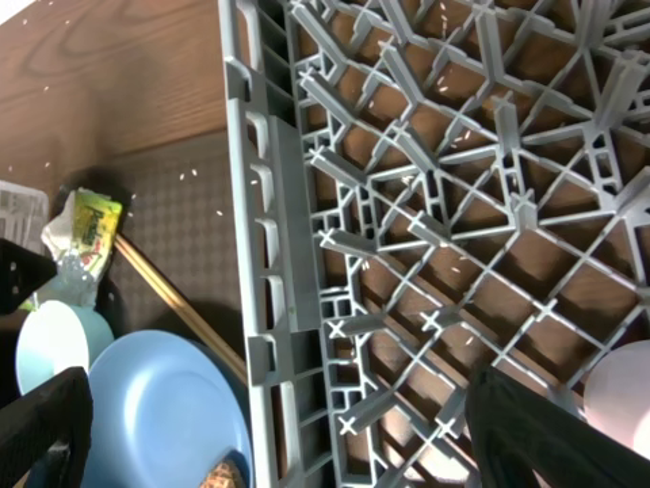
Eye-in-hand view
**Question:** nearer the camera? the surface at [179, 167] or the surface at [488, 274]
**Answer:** the surface at [488, 274]

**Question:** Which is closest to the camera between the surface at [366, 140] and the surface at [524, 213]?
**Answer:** the surface at [524, 213]

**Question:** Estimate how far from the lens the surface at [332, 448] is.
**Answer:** about 32.5 centimetres

